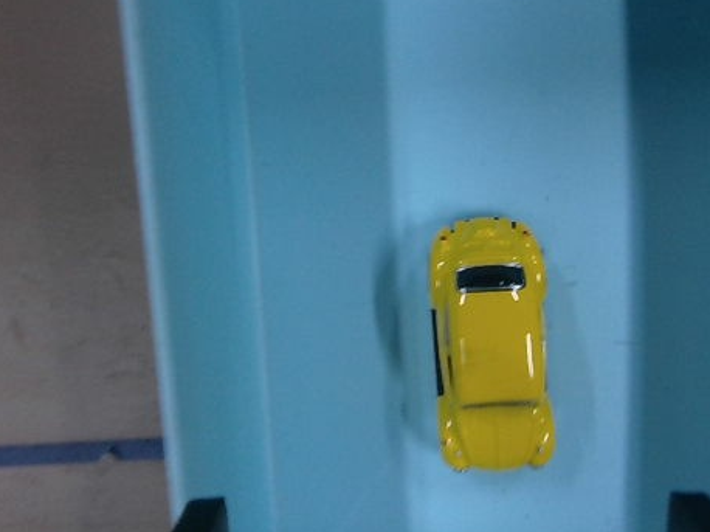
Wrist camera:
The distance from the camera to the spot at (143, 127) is 20 centimetres.
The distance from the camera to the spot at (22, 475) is 34 centimetres.
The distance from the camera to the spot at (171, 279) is 22 centimetres.
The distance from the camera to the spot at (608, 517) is 32 centimetres.
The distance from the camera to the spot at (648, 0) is 28 centimetres.
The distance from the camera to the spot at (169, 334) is 22 centimetres.
